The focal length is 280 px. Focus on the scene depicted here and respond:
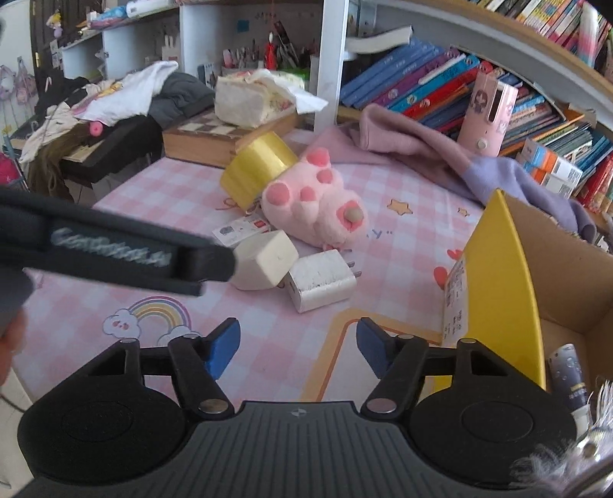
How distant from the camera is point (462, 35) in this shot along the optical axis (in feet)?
1.421

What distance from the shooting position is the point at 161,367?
0.250 ft

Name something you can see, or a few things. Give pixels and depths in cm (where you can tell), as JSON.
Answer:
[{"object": "pink plush paw", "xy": [315, 204], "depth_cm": 25.4}, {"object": "small bottle", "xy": [570, 376]}, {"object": "white charger", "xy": [320, 279], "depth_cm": 23.1}]

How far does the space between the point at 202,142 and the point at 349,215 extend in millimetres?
265

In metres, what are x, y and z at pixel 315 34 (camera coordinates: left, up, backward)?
(-0.053, 0.599, -0.607)

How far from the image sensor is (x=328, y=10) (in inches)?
14.11

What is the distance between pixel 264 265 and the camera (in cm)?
21.3

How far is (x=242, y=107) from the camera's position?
37.8 centimetres

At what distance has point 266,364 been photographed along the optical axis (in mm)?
203

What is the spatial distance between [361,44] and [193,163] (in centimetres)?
37.2

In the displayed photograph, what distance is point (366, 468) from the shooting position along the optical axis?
0.127 ft

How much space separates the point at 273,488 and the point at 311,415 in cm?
2.0

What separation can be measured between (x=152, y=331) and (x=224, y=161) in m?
0.270

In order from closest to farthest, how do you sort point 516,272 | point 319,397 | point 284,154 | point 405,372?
point 405,372 < point 516,272 < point 319,397 < point 284,154

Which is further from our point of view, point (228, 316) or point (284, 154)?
point (284, 154)

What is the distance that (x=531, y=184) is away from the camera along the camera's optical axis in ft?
1.156

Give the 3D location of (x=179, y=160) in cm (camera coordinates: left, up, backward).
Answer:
(19.2, 15.5, -42.5)

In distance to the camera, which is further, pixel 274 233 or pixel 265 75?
pixel 265 75
